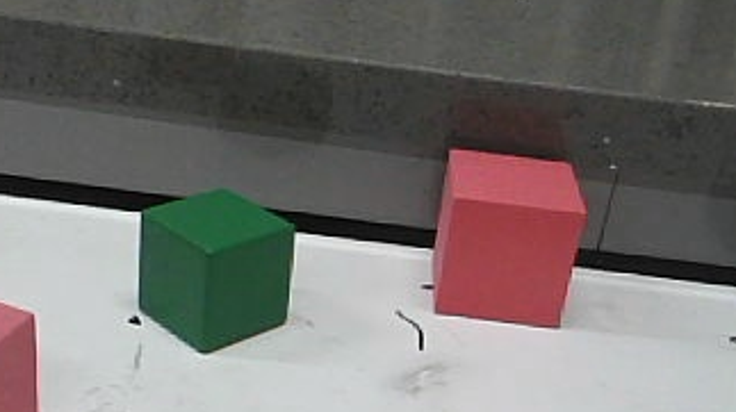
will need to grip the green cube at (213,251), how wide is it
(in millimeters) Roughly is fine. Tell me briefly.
Approximately 65 millimetres.
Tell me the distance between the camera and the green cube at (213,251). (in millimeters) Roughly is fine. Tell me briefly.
Roughly 452 millimetres from the viewpoint.
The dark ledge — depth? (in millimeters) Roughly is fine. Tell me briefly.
The depth is 597 millimetres.
